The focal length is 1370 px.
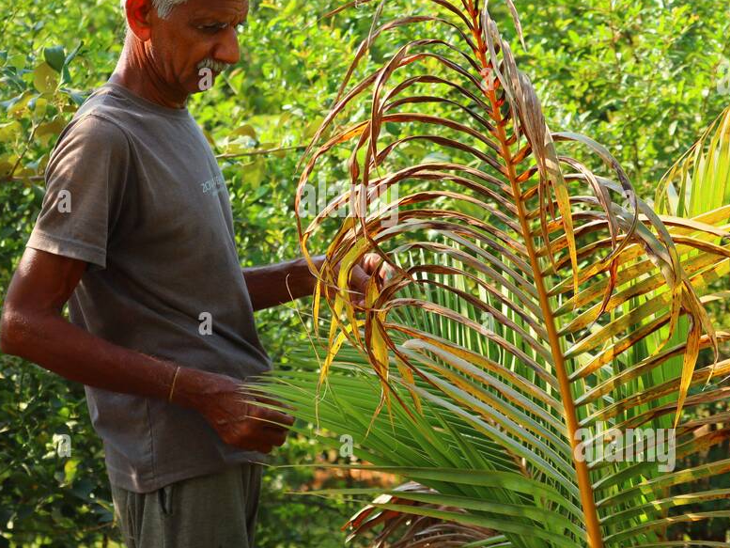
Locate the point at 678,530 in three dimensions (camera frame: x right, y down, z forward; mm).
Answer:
(906, 740, 3973)

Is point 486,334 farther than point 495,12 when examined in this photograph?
No

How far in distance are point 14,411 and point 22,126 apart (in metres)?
0.86

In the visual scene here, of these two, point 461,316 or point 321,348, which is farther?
point 321,348

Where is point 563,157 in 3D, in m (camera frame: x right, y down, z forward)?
(0.31, -0.18, 2.13)

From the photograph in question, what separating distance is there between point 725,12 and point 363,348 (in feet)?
9.08

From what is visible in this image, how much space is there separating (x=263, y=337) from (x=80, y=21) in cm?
160

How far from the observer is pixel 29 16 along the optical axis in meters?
4.66

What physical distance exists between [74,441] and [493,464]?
6.47ft

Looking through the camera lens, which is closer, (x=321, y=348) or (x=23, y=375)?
(x=321, y=348)

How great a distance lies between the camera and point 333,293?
2292 millimetres

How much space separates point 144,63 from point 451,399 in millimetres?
843

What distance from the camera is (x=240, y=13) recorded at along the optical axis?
2.51 m

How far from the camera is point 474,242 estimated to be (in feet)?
8.70

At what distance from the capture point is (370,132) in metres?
1.92

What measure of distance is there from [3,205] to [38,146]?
56 centimetres

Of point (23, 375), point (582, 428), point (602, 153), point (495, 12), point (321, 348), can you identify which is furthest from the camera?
point (495, 12)

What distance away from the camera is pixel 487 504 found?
226cm

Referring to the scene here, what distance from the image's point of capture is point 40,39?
4.76 metres

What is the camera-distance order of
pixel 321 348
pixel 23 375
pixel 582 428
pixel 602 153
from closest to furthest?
pixel 602 153 → pixel 582 428 → pixel 321 348 → pixel 23 375

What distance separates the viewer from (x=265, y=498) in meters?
4.74

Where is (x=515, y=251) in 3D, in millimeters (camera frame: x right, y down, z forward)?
(245, -37, 2232)

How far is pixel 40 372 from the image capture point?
4.07m
